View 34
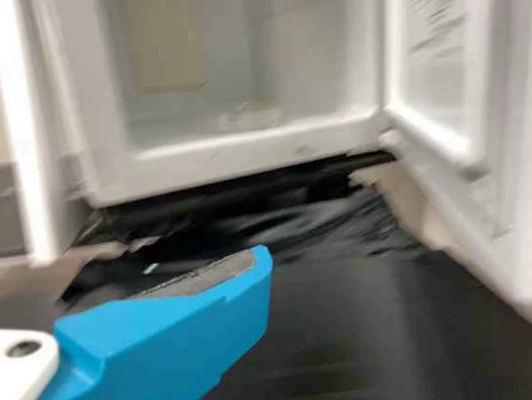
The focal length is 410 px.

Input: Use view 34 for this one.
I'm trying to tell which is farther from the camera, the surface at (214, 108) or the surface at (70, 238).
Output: surface at (214, 108)
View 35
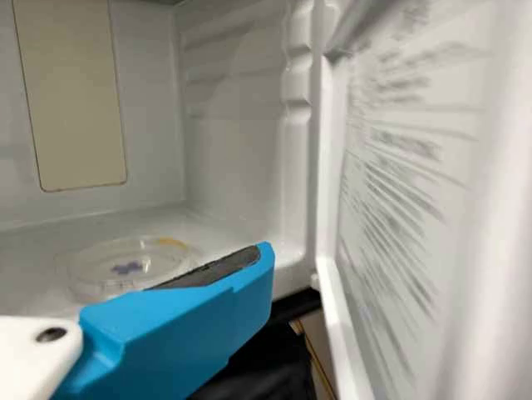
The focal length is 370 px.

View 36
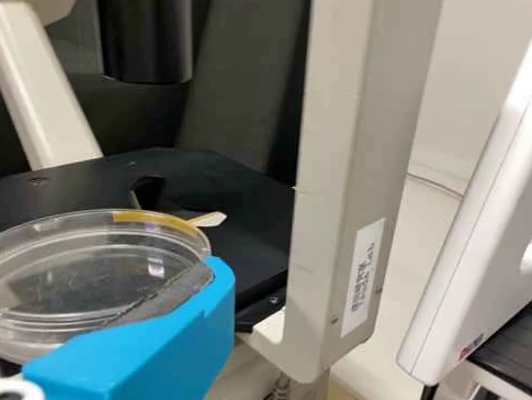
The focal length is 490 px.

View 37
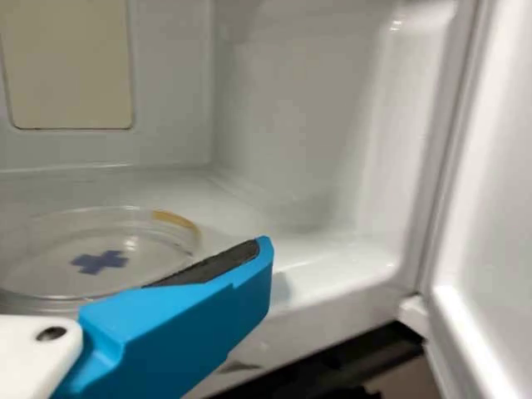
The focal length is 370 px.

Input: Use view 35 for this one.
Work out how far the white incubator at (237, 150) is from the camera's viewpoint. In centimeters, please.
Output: 41.0
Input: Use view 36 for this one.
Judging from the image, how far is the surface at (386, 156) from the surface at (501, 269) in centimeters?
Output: 7.4
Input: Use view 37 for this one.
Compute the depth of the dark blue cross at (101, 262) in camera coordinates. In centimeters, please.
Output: 18.9
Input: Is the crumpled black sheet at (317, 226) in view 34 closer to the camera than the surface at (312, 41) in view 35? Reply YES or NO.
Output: NO
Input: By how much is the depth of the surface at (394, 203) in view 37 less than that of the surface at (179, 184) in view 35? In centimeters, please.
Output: 31.0
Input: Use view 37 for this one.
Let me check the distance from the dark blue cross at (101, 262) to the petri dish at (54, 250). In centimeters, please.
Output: 2.8
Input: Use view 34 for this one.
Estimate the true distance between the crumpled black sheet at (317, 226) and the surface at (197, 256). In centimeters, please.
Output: 11.3
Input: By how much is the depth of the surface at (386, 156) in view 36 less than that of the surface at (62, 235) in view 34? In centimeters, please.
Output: 16.7
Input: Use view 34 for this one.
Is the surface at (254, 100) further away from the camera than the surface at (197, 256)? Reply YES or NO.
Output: YES
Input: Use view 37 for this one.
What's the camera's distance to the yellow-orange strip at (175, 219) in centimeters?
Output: 23.6
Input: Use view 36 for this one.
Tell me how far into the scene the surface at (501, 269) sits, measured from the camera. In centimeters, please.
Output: 19.7
